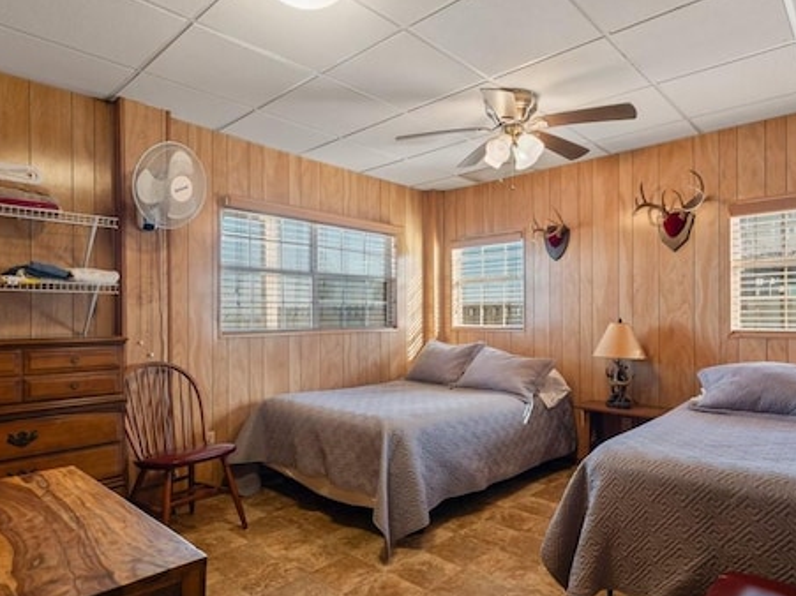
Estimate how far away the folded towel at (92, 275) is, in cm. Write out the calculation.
Edge pixels: (70, 273), (119, 279)
Physical span ~ 25.8 cm
Span in the image = sqrt((119 - 70)**2 + (279 - 273)**2) = 49 px
Focal length ~ 520 px
Distance from the camera = focal length * physical span / span in the image = 520 * 25.8 / 49 = 273.8 cm
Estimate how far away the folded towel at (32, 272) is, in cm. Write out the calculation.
Edge pixels: (3, 271), (73, 277)
Physical span ~ 34.2 cm
Span in the image = sqrt((73 - 3)**2 + (277 - 271)**2) = 70 px
Distance from the camera = focal length * physical span / span in the image = 520 * 34.2 / 70 = 254.1 cm
